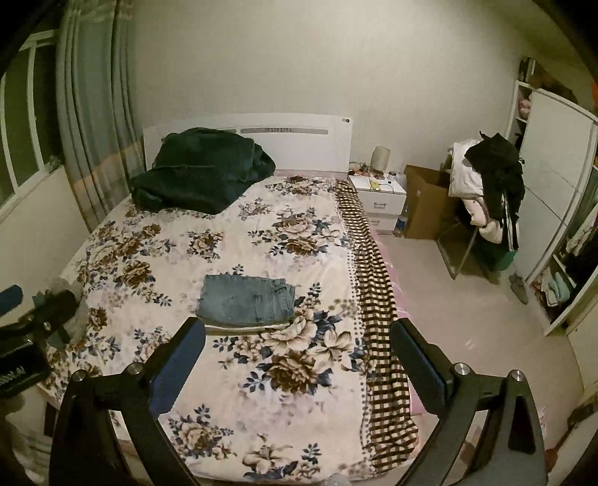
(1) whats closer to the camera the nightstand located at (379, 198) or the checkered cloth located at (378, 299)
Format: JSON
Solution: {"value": "checkered cloth"}
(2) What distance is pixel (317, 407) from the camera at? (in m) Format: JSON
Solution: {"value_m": 0.623}
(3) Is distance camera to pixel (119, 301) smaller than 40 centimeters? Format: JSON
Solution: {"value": false}
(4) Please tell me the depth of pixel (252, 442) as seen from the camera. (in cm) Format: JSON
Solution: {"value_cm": 53.4}
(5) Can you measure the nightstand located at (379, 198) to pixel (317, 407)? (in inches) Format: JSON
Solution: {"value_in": 69.6}
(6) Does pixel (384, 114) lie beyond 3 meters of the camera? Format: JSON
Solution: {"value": false}
